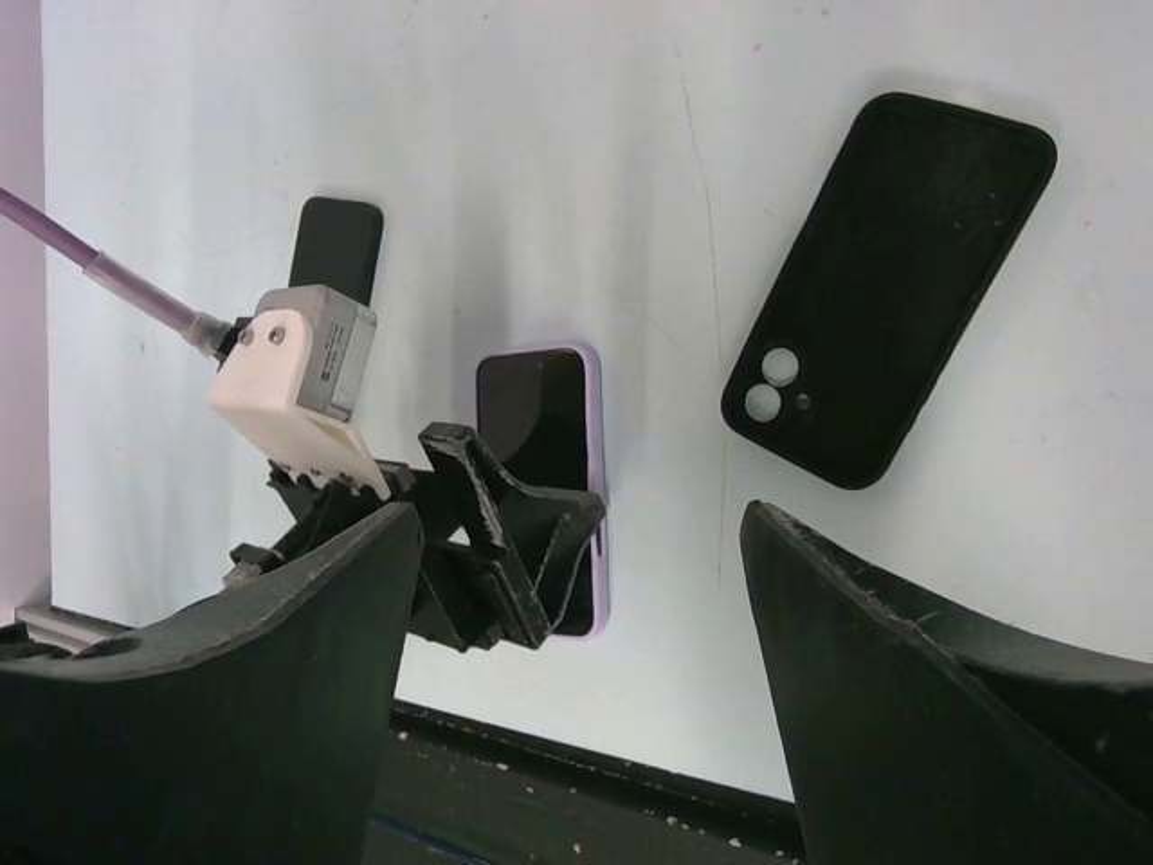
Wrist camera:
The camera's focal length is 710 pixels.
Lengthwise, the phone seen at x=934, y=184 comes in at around 15.4 cm.
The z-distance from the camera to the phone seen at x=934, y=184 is 27.4 cm.
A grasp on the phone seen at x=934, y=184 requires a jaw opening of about 7.5 cm.
